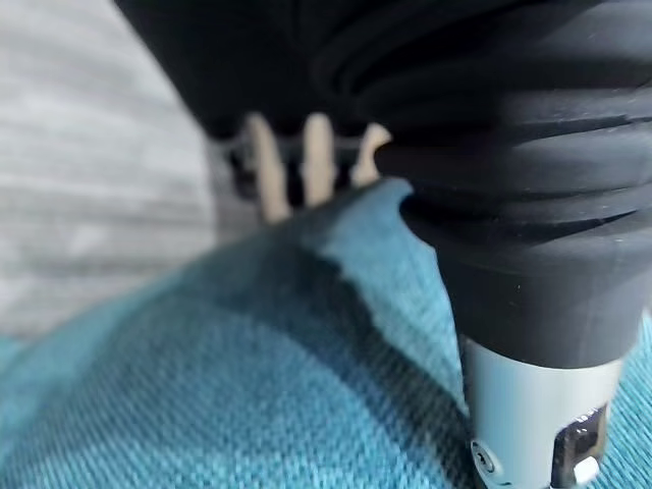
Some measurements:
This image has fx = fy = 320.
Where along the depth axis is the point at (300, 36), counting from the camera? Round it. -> 0.07 m, roughly.
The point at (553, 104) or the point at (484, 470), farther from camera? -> Farther: the point at (484, 470)
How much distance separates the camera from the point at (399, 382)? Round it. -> Close to 0.09 m.
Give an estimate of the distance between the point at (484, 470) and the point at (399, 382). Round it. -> About 0.03 m apart.
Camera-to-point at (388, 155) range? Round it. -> Maybe 0.07 m.
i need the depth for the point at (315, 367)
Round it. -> It's roughly 0.09 m from the lens.
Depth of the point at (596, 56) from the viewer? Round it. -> The camera is 0.04 m from the point at (596, 56).
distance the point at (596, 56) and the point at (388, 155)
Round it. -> It's about 0.03 m.
